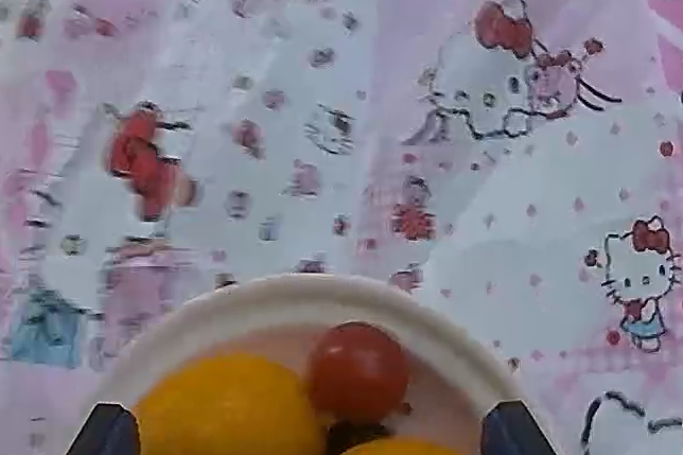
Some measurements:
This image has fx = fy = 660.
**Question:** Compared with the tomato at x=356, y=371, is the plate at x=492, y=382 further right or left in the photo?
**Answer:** Right.

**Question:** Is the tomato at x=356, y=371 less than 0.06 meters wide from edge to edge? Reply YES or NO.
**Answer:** YES.

